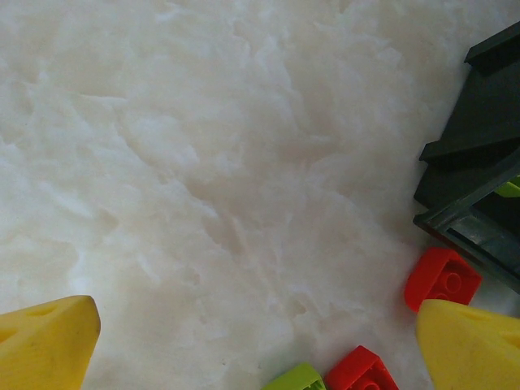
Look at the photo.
Does the red lego at (441, 275) fall inside the right half of the frame?
=> yes
Does moving the lime green lego at (302, 378) a short way to the right in the image take it farther from the red lego at (441, 275)?
=> no
